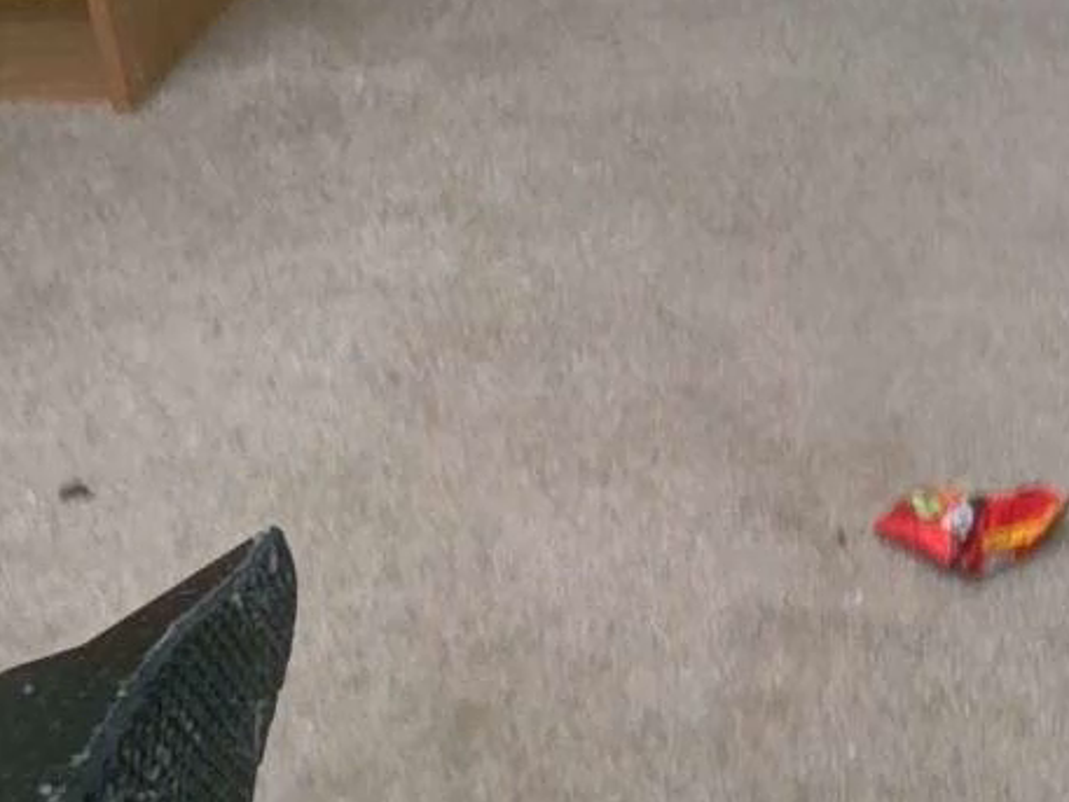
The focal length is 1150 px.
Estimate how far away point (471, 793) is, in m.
0.379
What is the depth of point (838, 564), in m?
0.444
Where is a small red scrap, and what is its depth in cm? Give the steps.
Location: (950, 527)
Endpoints: (878, 534), (1053, 530)
Apparent span = sqrt((1053 - 878)^2 + (534 - 530)^2) = 175 px
Actual span ≈ 6.7 cm
Depth = focal length * actual span / apparent span = 1150 * 6.7 / 175 = 44.0 cm
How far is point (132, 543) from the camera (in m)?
0.460
